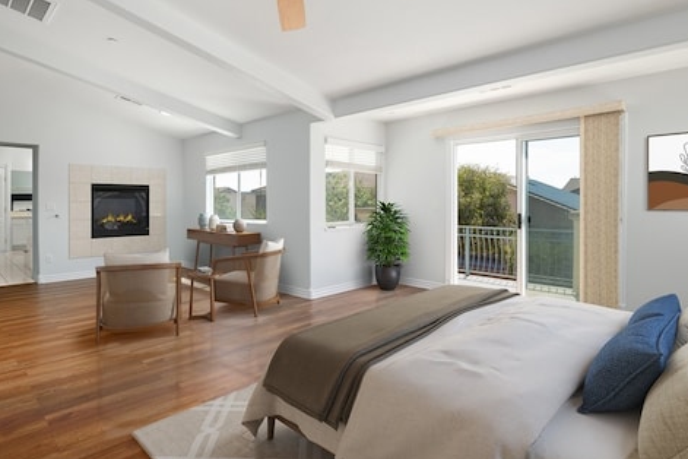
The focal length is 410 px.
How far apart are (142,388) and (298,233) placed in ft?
10.2

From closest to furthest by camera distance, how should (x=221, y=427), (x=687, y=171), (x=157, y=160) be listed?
(x=221, y=427), (x=687, y=171), (x=157, y=160)

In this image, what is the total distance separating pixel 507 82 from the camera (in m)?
3.73

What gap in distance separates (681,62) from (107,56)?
6058 millimetres

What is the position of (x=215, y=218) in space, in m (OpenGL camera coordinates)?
(-2.15, 0.19, -6.70)

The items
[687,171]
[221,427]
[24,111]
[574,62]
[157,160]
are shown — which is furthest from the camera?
[157,160]

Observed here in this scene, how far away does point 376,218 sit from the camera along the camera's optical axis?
20.0ft

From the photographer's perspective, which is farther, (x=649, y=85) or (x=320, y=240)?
(x=320, y=240)

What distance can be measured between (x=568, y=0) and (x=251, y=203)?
507 centimetres

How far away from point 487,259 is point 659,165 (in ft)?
7.69

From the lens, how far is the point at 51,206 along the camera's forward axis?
21.2ft

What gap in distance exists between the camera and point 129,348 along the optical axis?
11.7 feet

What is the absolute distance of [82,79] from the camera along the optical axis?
5029 mm

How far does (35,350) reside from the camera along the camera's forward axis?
138 inches

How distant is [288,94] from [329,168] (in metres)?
1.45

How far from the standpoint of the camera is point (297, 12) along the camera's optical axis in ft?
7.78

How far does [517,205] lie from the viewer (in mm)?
5240

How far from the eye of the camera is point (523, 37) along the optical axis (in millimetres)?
3365

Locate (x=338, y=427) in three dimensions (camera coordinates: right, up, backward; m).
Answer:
(-0.03, -0.82, -1.71)

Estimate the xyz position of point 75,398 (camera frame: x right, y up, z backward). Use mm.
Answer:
(-1765, -1102, -2662)

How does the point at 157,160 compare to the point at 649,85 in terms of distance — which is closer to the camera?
the point at 649,85

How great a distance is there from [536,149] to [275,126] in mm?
3589

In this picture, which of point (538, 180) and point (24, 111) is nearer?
point (538, 180)
